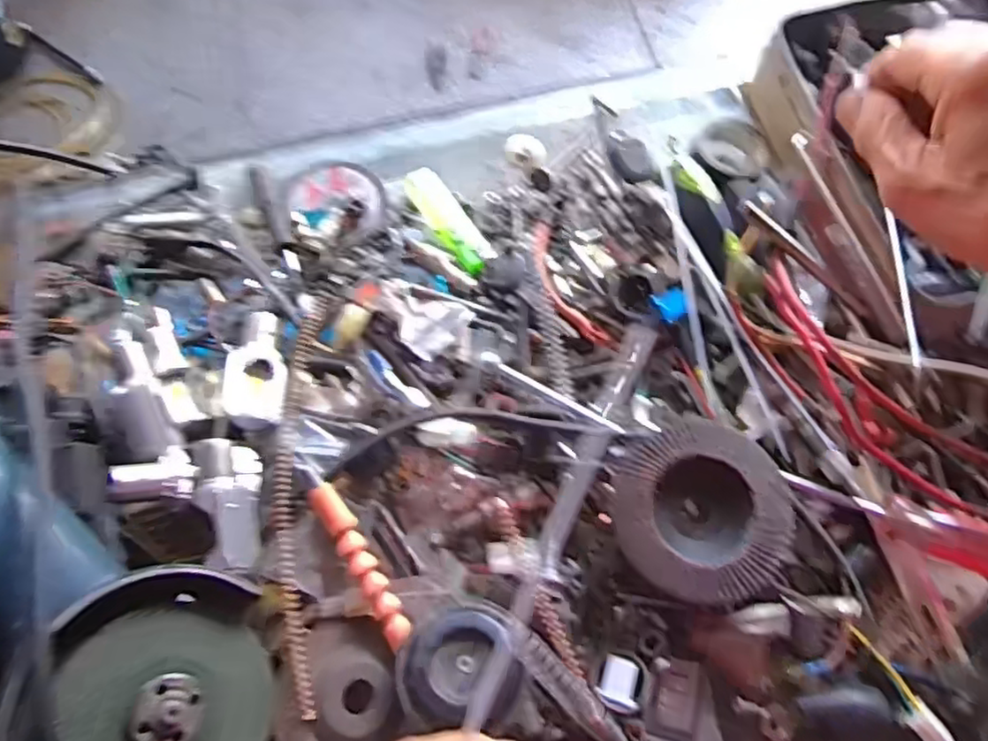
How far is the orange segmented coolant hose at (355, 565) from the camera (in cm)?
36.4
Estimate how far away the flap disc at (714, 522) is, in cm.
36.9
